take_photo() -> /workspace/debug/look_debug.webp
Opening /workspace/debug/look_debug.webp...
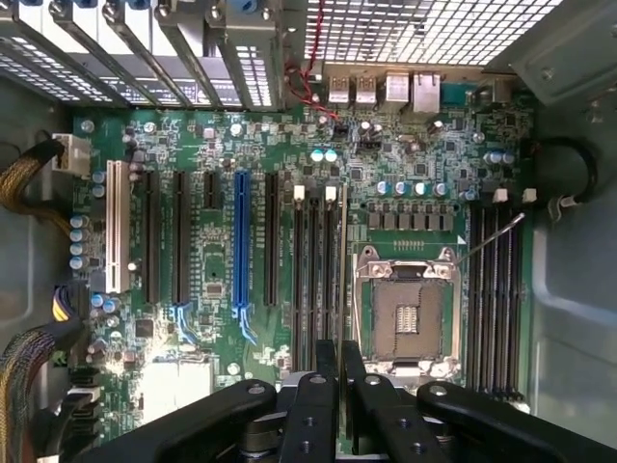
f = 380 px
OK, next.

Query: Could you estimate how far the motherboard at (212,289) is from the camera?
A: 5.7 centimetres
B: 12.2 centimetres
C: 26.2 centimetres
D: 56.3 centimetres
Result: C
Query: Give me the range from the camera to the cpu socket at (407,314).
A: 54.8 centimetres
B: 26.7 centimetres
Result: B
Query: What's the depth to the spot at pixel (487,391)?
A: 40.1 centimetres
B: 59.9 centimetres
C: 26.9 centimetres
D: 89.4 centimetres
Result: C
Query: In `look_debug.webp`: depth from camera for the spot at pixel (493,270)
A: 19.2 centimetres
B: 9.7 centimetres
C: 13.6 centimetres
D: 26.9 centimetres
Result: D
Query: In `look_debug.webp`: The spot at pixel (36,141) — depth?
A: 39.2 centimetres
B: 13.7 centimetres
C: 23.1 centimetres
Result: C
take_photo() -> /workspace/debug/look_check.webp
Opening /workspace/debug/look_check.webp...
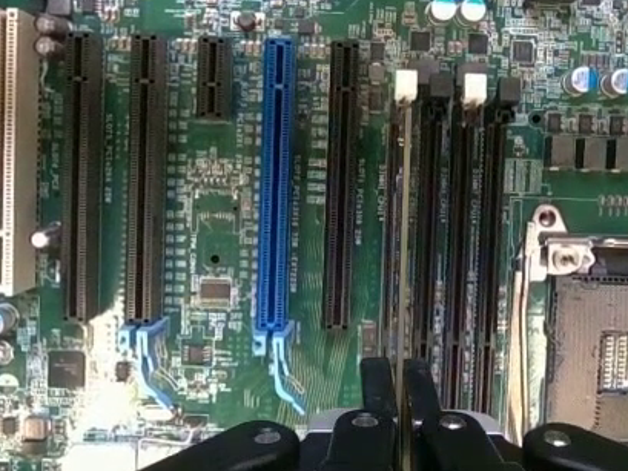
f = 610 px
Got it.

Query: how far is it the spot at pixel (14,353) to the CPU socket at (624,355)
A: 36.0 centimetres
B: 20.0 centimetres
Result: B
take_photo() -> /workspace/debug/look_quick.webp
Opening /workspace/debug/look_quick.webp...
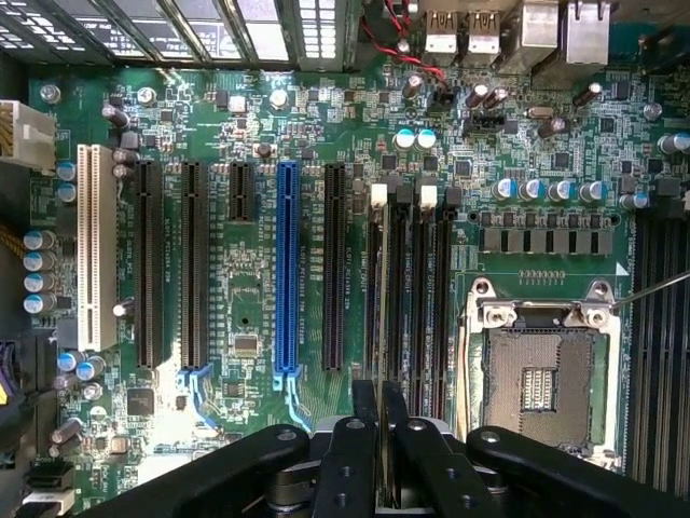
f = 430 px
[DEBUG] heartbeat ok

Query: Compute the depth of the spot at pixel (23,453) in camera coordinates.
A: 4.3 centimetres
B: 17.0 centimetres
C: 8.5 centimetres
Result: B
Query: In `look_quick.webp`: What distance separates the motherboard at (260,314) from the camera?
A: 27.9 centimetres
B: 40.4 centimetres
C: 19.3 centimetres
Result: C
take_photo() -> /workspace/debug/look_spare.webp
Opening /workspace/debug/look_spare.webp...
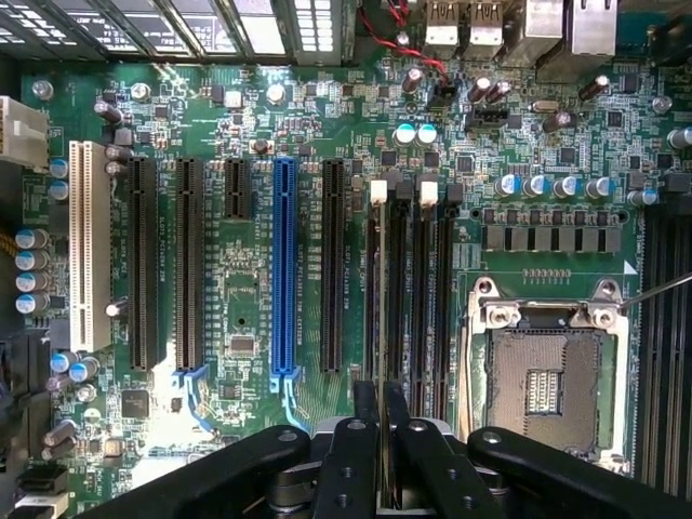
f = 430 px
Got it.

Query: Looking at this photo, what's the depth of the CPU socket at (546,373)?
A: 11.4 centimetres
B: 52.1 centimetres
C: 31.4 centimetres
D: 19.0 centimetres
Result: D
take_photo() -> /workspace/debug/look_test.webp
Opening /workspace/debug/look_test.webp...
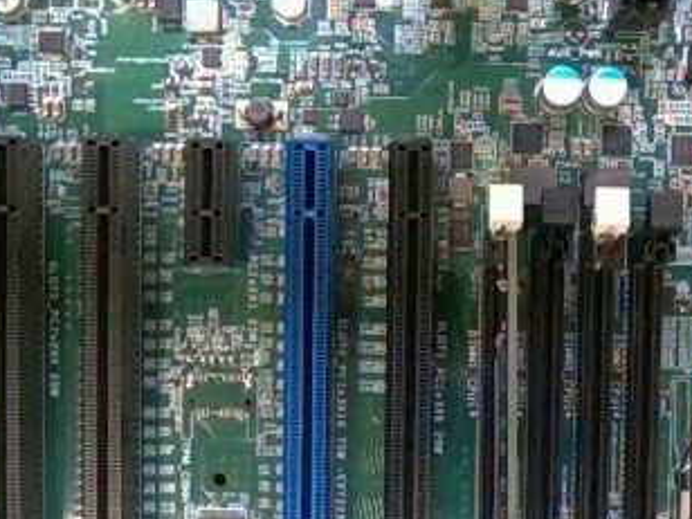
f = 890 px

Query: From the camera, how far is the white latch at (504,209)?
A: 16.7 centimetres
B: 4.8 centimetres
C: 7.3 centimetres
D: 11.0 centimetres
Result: A
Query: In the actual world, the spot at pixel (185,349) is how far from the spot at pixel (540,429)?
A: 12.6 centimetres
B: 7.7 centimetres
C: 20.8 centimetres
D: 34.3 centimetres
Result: B
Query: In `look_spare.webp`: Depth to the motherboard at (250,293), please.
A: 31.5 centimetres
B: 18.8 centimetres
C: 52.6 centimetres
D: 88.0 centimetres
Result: B
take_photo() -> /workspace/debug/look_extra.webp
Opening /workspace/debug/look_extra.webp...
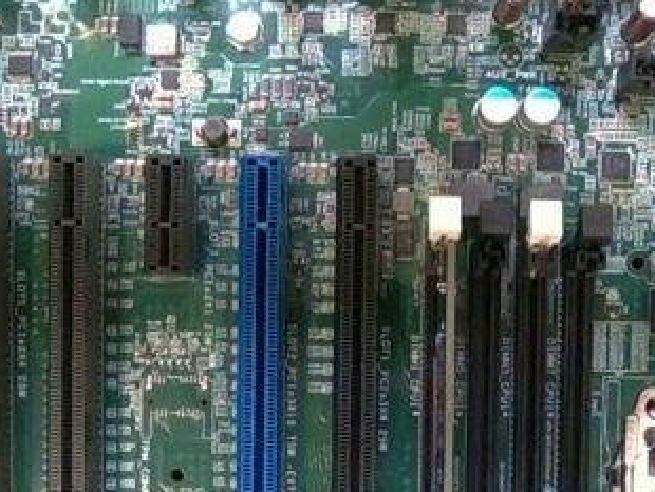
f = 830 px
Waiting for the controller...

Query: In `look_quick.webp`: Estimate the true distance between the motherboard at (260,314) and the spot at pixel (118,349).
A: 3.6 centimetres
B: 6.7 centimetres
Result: B
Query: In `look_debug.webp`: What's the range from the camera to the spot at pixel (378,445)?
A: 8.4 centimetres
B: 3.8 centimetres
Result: A
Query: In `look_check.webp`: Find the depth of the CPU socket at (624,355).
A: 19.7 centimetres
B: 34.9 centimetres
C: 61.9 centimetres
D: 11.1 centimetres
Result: A
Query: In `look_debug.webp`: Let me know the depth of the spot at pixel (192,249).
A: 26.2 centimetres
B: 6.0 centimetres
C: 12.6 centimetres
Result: A
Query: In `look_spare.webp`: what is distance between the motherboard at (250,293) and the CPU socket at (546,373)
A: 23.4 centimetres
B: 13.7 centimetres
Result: B
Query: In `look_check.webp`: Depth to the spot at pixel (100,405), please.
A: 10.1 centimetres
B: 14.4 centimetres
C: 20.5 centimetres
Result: C
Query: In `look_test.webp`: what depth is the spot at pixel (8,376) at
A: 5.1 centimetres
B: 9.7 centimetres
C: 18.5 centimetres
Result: C
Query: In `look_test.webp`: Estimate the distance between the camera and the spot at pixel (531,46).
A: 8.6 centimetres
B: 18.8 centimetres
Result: B
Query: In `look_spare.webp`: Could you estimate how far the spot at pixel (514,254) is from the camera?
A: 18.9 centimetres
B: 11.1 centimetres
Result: A
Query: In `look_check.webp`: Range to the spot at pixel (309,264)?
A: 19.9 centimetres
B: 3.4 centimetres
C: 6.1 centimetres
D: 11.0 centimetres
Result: A
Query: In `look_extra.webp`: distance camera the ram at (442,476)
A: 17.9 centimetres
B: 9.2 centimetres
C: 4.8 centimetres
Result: A
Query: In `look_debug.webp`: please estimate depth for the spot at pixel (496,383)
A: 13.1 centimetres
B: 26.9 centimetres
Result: B
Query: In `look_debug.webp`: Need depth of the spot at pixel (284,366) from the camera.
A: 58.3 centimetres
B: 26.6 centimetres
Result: B
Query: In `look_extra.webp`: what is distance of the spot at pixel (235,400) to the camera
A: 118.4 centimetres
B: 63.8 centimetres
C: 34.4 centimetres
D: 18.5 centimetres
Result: D
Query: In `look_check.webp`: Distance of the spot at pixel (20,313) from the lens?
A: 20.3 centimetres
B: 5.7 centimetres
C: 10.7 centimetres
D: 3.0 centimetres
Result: A
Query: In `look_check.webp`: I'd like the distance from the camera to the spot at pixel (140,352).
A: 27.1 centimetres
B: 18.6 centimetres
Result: B
